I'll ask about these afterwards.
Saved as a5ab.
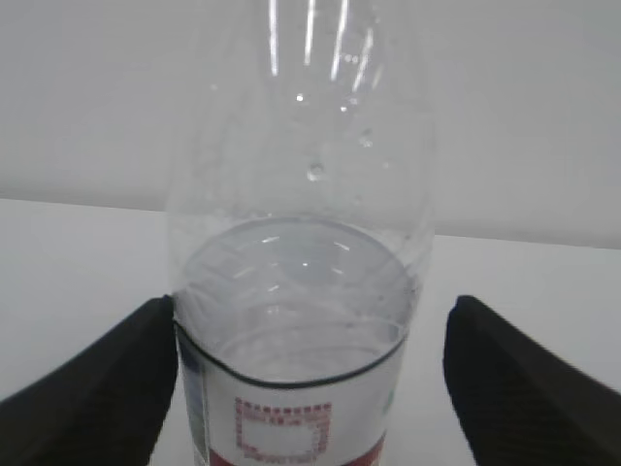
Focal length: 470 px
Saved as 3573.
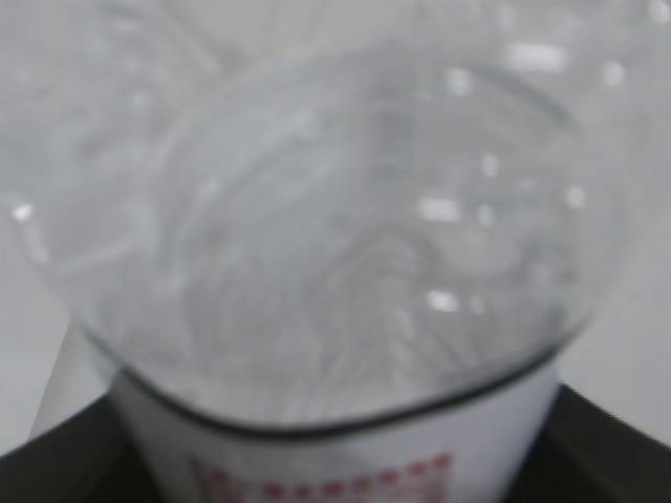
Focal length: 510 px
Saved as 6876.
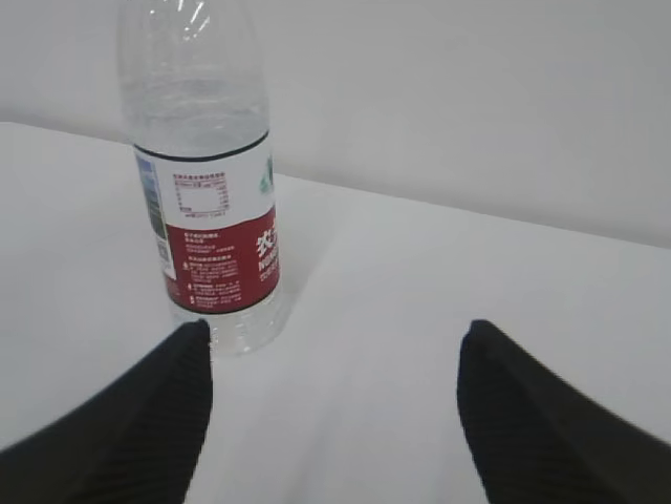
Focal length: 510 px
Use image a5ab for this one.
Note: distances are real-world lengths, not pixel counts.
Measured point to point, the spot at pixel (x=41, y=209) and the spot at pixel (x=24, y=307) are 11.7 cm apart.
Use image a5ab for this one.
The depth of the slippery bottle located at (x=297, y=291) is 30.9 cm.
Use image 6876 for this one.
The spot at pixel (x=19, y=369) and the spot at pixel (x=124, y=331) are 5.5 cm apart.
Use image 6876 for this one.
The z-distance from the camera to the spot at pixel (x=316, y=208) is 42.1 cm.
